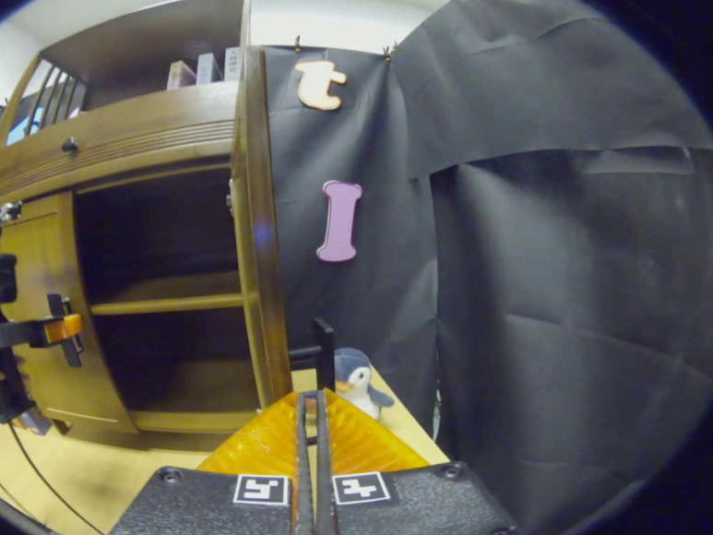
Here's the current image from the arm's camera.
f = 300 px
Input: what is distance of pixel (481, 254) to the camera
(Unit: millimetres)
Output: 705 millimetres
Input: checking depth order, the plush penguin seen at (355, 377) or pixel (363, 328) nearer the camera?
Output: the plush penguin seen at (355, 377)
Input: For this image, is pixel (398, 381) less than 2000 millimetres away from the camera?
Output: yes
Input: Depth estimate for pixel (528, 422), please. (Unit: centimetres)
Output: 53.8 centimetres
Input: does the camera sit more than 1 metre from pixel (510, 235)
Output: no
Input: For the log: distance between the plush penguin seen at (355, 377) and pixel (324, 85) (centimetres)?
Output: 111.1 centimetres
